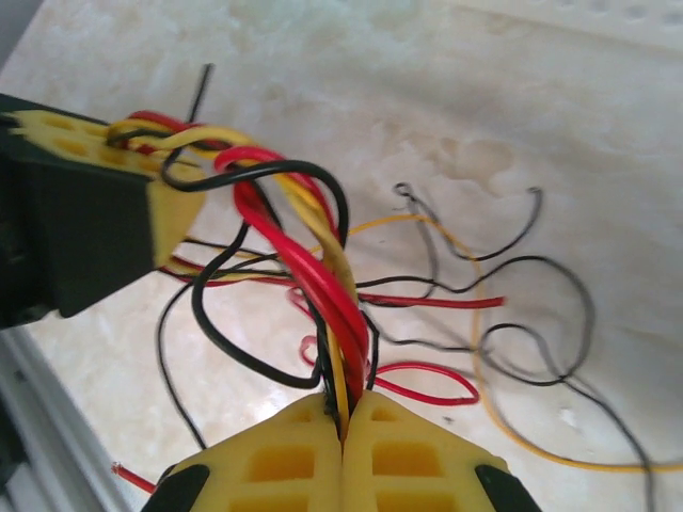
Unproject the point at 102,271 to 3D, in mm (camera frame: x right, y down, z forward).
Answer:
(-81, 4, 141)

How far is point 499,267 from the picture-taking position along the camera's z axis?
202 mm

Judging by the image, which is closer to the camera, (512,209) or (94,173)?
(94,173)

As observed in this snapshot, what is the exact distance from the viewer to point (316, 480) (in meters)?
0.060

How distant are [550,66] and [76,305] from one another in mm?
239

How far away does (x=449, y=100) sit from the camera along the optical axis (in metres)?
0.231

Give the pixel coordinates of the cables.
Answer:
(321, 268)

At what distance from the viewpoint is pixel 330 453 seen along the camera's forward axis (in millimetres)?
67

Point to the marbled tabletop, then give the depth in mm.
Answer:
[555,128], 205 mm

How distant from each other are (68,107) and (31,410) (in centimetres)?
26.7

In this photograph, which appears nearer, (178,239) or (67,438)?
(178,239)

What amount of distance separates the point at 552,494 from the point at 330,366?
5.85 inches

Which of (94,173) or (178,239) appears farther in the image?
(178,239)

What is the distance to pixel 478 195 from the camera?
21.3 cm

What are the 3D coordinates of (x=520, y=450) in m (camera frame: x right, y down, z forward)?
(0.078, 0.083, 0.181)

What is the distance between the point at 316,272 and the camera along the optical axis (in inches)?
3.04

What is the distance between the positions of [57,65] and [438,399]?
1.543ft

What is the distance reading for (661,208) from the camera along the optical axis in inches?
7.07

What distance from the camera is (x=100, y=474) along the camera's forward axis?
27.4cm
